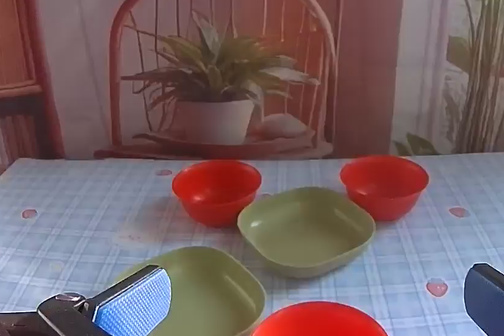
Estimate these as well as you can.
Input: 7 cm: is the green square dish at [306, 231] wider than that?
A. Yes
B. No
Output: A.
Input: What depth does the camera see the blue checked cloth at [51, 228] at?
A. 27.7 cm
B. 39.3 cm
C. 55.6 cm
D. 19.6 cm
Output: C.
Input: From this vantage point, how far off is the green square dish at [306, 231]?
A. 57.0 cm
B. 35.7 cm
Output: A.
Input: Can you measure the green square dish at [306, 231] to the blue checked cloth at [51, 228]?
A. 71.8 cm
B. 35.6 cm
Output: B.
